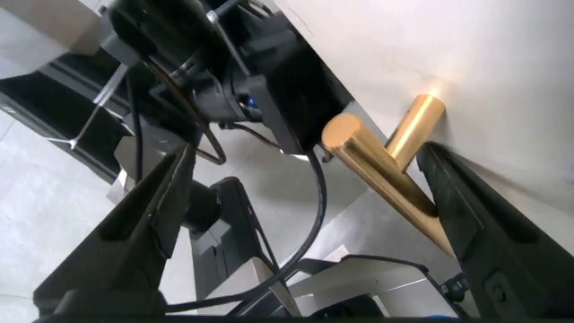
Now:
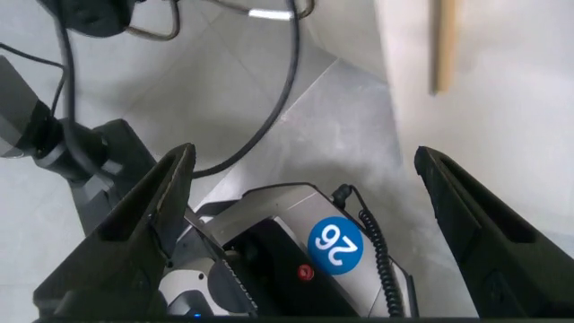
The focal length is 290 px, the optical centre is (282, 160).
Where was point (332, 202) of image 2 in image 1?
[443, 293]
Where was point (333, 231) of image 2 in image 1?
out of view
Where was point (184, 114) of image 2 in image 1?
[292, 164]
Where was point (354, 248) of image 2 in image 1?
out of view
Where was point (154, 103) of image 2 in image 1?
[266, 155]
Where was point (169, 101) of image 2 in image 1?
[280, 153]
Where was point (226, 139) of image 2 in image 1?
[331, 187]
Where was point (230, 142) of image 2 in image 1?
[336, 190]
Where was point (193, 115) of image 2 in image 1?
[301, 165]
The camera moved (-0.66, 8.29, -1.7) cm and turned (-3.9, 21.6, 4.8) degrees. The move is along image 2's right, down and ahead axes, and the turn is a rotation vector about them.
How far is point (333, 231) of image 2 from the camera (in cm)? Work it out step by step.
Match in image 1: out of view, so can't triangulate
Depth ~ 49.5 cm
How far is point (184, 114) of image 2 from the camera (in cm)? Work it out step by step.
Match in image 1: (292, 164)
Lens distortion: small
Without the rotation = (292, 164) rotated by (3.9, -21.6, -4.8) degrees = (178, 148)
Disparity in y = 148 - 114 = 34 px
Pixels from centre = 148 - 160 = -12 px
Depth = (focal length * move down - pixels from centre * move ahead) / disparity = (290 * 8.29 - (-12) * (-1.7)) / 34 = (2404.1 - 20.4) / 34 = 2383.7 / 34 = 70.1 cm
